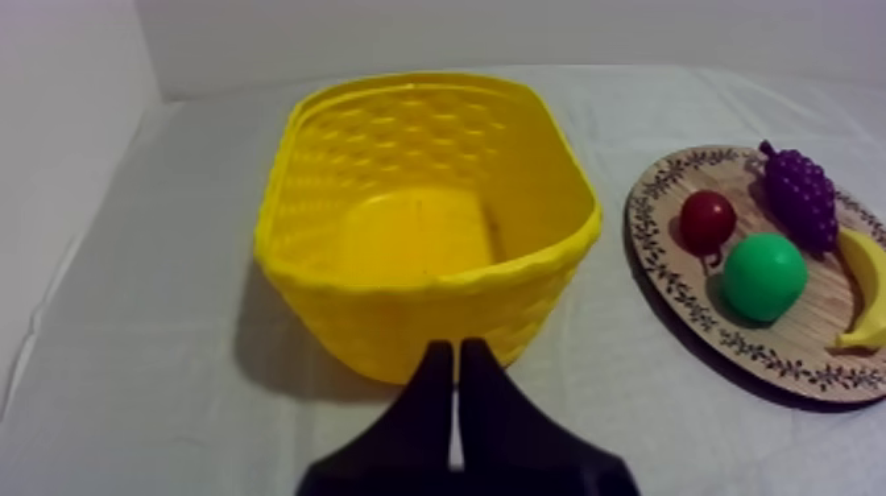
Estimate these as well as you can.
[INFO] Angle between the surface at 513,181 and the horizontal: 75°
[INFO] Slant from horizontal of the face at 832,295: 1°
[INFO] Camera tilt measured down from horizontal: 44°
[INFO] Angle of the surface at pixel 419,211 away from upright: 88°
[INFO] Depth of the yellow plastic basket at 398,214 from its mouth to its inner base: 11.2 centimetres
